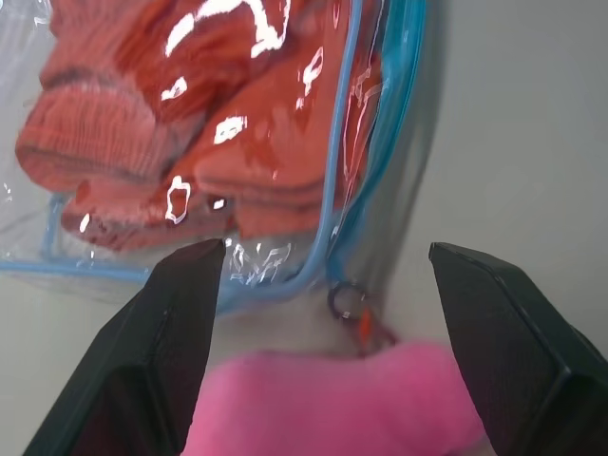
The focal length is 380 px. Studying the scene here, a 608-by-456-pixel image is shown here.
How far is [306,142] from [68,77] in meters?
0.117

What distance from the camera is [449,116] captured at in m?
0.127

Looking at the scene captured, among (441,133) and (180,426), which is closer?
(180,426)

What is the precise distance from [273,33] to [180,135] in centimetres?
5.3

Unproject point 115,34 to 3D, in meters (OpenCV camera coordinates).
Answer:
(-0.081, -0.083, 0.158)

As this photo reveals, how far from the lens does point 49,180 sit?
6.49 inches

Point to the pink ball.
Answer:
(332, 404)

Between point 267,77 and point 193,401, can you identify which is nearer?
point 193,401

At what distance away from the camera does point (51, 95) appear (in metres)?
0.160

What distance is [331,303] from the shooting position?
0.133 metres

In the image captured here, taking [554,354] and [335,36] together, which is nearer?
[554,354]

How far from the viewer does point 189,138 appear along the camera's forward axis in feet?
0.499

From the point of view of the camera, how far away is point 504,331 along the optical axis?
2.71 inches

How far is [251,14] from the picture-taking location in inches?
5.57

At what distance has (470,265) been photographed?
81mm

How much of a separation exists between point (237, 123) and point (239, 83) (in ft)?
0.060

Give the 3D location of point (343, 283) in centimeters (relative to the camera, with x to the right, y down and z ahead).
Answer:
(1.4, 1.9, 13.3)
